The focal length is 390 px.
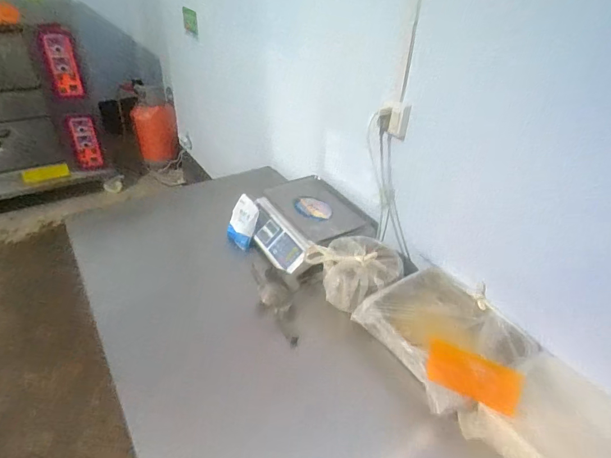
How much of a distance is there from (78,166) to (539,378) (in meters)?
2.691

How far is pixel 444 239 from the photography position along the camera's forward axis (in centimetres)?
107.2

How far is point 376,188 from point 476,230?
1.008ft

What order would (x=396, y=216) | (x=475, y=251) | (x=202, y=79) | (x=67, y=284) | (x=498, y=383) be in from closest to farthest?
(x=498, y=383), (x=475, y=251), (x=396, y=216), (x=67, y=284), (x=202, y=79)

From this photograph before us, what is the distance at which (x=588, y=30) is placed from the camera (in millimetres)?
742

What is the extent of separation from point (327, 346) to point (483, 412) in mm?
385

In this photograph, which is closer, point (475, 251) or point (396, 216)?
point (475, 251)

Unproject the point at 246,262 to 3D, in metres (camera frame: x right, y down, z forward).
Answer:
(-0.177, 0.101, 1.190)

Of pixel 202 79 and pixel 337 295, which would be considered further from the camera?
pixel 202 79

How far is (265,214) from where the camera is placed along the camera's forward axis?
1.238m

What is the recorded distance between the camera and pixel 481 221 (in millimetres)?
1005

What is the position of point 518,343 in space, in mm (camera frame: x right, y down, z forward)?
(450, 243, 829)

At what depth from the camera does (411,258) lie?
113.6 centimetres

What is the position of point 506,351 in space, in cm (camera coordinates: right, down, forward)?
(43.1, 26.1, 83.9)

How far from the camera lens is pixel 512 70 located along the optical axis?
877mm

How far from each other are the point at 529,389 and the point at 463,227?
1.335 ft

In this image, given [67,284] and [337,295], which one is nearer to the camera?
[337,295]

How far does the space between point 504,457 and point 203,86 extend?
2.254 metres

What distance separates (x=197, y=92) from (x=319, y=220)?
1.600 metres

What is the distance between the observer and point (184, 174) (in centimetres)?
270.4

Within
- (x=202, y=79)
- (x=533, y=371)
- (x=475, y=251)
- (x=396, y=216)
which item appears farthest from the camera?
(x=202, y=79)

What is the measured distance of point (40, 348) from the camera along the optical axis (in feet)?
6.220

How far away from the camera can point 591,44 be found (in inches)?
29.11
